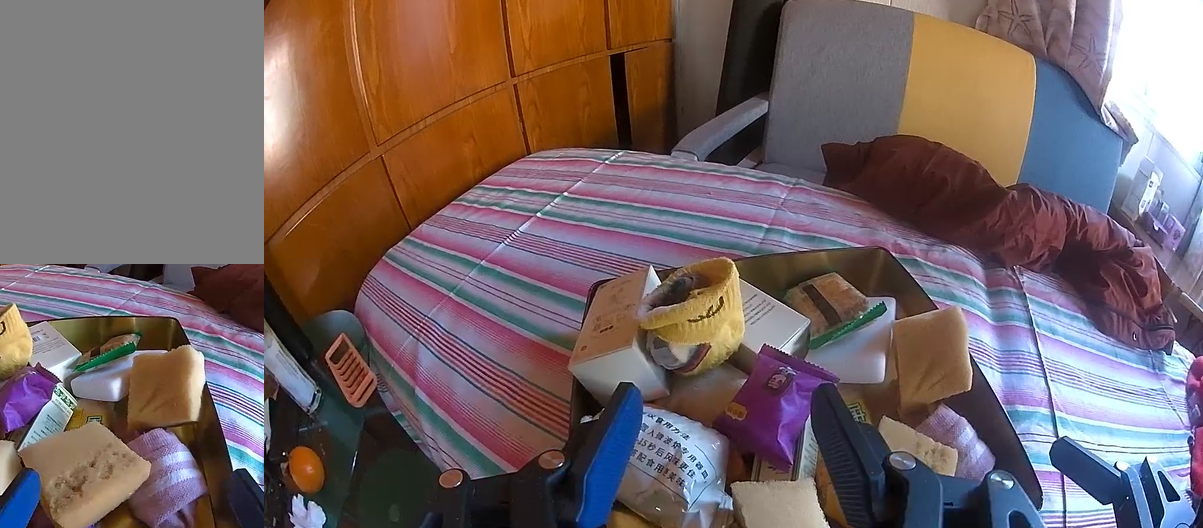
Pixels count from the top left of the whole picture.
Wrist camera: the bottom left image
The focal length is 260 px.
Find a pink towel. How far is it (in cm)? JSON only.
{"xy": [168, 477], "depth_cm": 16.7}
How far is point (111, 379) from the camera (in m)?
0.22
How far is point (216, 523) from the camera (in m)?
0.18
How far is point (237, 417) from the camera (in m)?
0.26
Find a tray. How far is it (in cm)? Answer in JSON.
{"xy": [219, 441], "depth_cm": 18.6}
